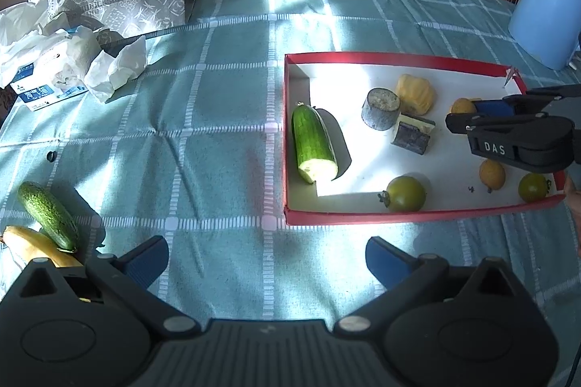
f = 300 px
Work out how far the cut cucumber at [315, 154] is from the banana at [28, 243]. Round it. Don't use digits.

twenty-nine centimetres

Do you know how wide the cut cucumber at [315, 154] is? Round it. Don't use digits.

three centimetres

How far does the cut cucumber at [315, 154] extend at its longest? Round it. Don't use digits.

seven centimetres

